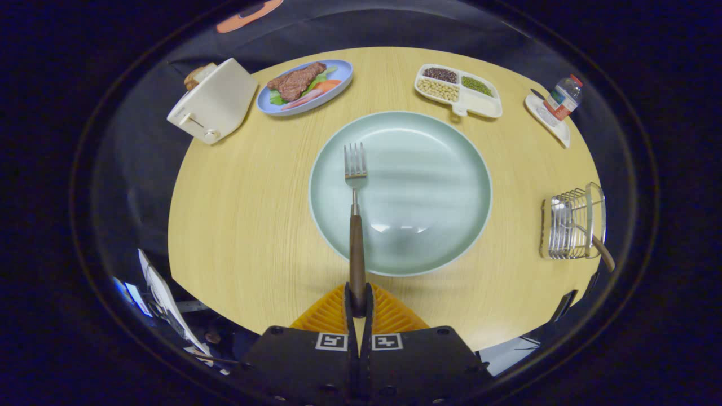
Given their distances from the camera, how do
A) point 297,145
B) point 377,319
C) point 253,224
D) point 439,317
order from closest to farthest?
point 377,319 → point 439,317 → point 253,224 → point 297,145

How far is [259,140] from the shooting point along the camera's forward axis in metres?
0.261

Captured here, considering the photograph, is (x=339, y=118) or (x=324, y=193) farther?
(x=339, y=118)

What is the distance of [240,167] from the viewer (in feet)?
0.830

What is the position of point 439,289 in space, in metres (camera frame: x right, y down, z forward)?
(0.084, 0.109, 0.176)

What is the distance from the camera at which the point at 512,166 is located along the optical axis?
19.5 cm

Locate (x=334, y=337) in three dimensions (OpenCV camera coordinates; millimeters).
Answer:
(-15, 70, 62)

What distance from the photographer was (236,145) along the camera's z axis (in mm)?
270

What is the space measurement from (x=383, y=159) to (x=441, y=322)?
0.246 meters

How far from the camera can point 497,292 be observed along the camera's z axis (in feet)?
0.528

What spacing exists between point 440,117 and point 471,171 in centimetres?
11.4

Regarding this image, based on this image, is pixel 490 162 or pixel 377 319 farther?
pixel 490 162

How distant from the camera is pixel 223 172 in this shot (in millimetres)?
259

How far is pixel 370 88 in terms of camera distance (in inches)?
10.22

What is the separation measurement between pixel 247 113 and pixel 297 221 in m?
0.339

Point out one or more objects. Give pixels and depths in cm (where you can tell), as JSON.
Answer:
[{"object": "round wooden table", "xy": [237, 203], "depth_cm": 23.7}, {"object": "fork", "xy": [355, 214], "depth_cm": 18.1}, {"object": "white toaster", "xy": [213, 101]}, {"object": "small bottle", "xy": [563, 97]}, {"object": "pale green plate", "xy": [440, 169], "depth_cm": 20.3}, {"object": "spoon", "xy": [601, 248]}]

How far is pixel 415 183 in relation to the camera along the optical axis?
0.204m

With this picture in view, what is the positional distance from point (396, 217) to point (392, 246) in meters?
0.036
